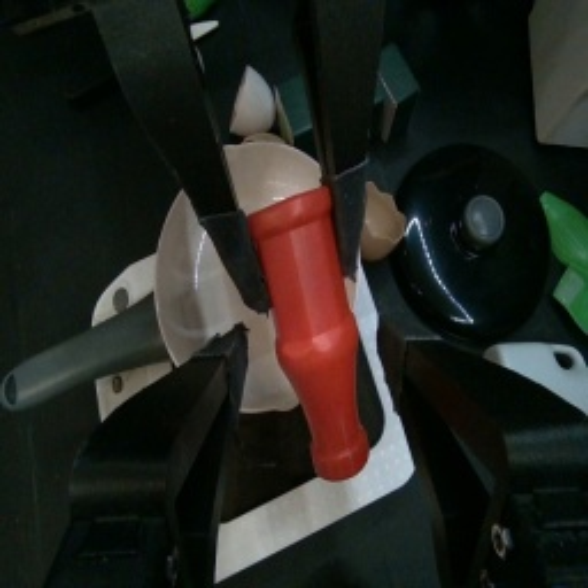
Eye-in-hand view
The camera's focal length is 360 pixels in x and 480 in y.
<question>Can you tell how far the point at (559, 152) is from the camera?</question>
<answer>28.7 centimeters.</answer>
